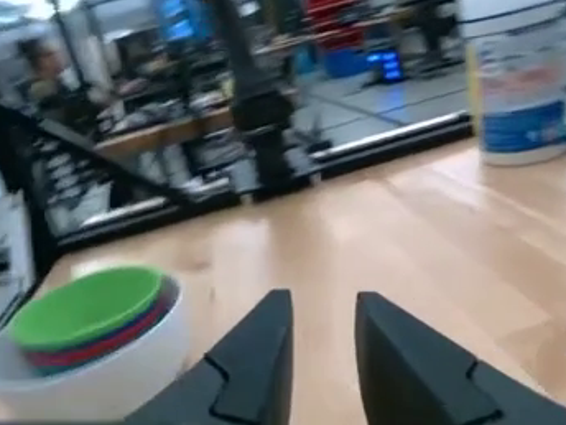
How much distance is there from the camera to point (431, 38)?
5514mm

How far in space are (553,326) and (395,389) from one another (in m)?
0.328

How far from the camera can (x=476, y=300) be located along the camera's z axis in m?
0.415

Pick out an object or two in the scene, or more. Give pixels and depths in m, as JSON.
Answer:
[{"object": "green bowl", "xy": [91, 303], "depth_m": 0.487}]

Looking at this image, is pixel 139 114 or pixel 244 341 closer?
pixel 244 341

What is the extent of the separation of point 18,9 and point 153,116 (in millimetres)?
2174

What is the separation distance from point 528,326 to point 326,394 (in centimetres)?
14.9

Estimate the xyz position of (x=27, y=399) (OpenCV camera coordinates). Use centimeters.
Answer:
(-18.1, 13.2, 37.0)

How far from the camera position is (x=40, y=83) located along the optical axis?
8.597ft

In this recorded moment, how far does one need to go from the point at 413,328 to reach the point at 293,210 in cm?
64.7

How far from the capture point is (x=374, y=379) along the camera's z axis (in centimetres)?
9.5

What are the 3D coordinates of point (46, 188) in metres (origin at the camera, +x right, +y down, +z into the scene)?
(-0.354, -0.035, 0.797)

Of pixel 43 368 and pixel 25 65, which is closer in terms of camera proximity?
pixel 43 368

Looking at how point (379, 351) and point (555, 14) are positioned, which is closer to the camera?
point (379, 351)

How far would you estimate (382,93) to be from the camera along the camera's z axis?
531.6cm

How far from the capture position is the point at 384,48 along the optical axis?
18.076ft

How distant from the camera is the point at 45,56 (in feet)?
9.727

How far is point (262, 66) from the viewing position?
0.802 meters
